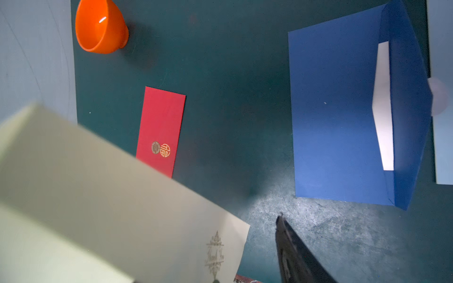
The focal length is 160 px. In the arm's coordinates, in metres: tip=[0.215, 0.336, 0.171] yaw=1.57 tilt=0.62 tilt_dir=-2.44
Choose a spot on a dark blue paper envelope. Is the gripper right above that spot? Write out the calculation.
Dark blue paper envelope: at (338, 169)
Going straight down, the gripper lands at: (275, 174)
Offset right in the picture ≈ 0.079 m
Offset up in the picture ≈ 0.014 m
Picture right, in the arm's axes = (cos(yaw), sin(yaw)) = (cos(1.57), sin(1.57)) = (0.001, 1.000)
Picture up, in the arm's axes = (-sin(yaw), cos(yaw)) = (-1.000, 0.001)
Move = offset right · picture right + offset up · picture up = 0.079 · (0.001, 1.000) + 0.014 · (-1.000, 0.001) = (-0.014, 0.079) m
New position = tip + move = (0.215, 0.336) + (-0.014, 0.079) = (0.201, 0.415) m
Length of the move = √((-0.014)² + 0.079²) = 0.080 m
Lined up (within 0.02 m)? 0.080 ≥ 0.02, so no
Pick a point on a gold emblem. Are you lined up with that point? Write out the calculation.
Gold emblem: at (164, 146)
Going straight down, the gripper lands at: (275, 174)
Offset right in the picture ≈ -0.221 m
Offset up in the picture ≈ 0.033 m
Picture right, in the arm's axes = (cos(yaw), sin(yaw)) = (cos(1.57), sin(1.57)) = (0.001, 1.000)
Picture up, in the arm's axes = (-sin(yaw), cos(yaw)) = (-1.000, 0.001)
Move = offset right · picture right + offset up · picture up = -0.221 · (0.001, 1.000) + 0.033 · (-1.000, 0.001) = (-0.033, -0.221) m
New position = tip + move = (0.215, 0.336) + (-0.033, -0.221) = (0.182, 0.115) m
Length of the move = √((-0.033)² + (-0.221)²) = 0.223 m
Lined up (within 0.02 m)? 0.223 ≥ 0.02, so no
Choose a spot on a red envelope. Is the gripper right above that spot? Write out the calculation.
Red envelope: at (162, 110)
Going straight down, the gripper lands at: (275, 174)
Offset right in the picture ≈ -0.224 m
Offset up in the picture ≈ 0.102 m
Picture right, in the arm's axes = (cos(yaw), sin(yaw)) = (cos(1.57), sin(1.57)) = (0.001, 1.000)
Picture up, in the arm's axes = (-sin(yaw), cos(yaw)) = (-1.000, 0.001)
Move = offset right · picture right + offset up · picture up = -0.224 · (0.001, 1.000) + 0.102 · (-1.000, 0.001) = (-0.102, -0.224) m
New position = tip + move = (0.215, 0.336) + (-0.102, -0.224) = (0.113, 0.112) m
Length of the move = √((-0.102)² + (-0.224)²) = 0.246 m
Lined up (within 0.02 m)? 0.246 ≥ 0.02, so no
